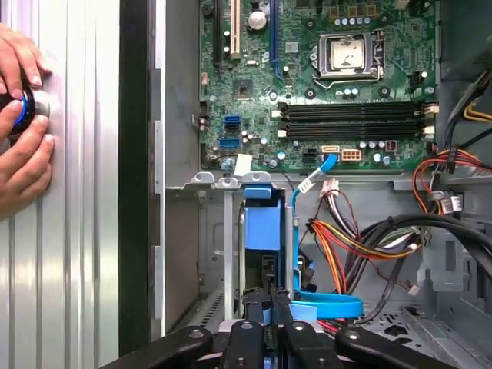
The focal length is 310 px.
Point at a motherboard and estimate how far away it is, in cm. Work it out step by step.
Pixel: (308, 80)
Edge pixels: (200, 86), (435, 86)
Size in the image = 435 - 200 = 235 px
Real size: about 24.7 cm
Distance = focal length * real size / size in the image = 310 * 24.7 / 235 = 32.6 cm
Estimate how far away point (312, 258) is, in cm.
33.5
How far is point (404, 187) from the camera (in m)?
0.31
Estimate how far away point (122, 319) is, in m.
0.18
